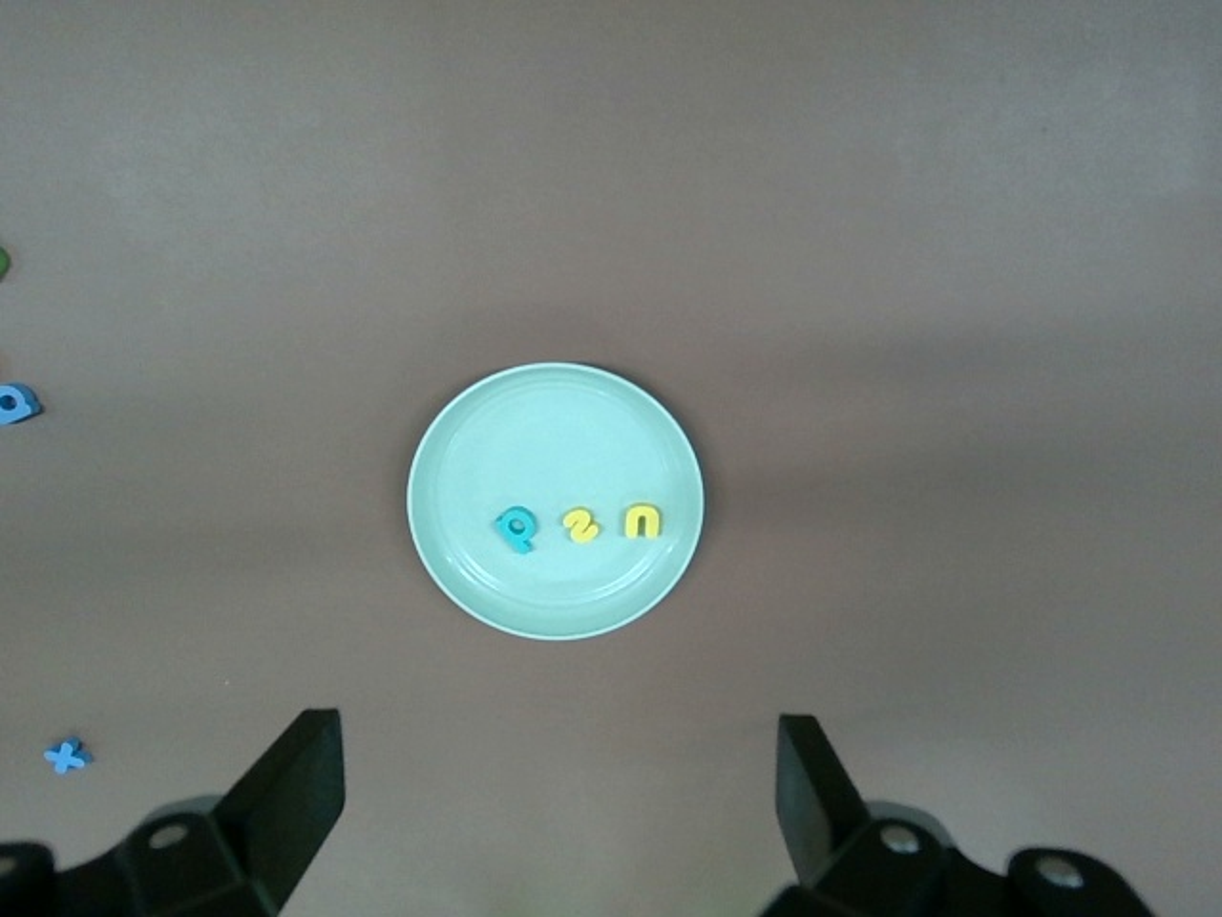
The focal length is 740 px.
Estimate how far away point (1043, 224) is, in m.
0.475
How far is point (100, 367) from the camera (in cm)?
48.8
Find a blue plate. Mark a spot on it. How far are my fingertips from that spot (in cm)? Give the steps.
Where the fingertips would meet: pixel (566, 730), depth ≈ 16.4 cm
Blue plate: pixel (558, 491), depth ≈ 51.6 cm
Forward = object depth - fingertip depth = 51.6 - 16.4 = 35.2 cm
Right of the fingertips ≈ -2.9 cm
Down from the fingertips ≈ -3.8 cm
Distance = √(forward² + right² + down²) = √(35.2² + (-2.9)² + (-3.8)²) = 35.5 cm
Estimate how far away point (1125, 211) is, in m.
0.474
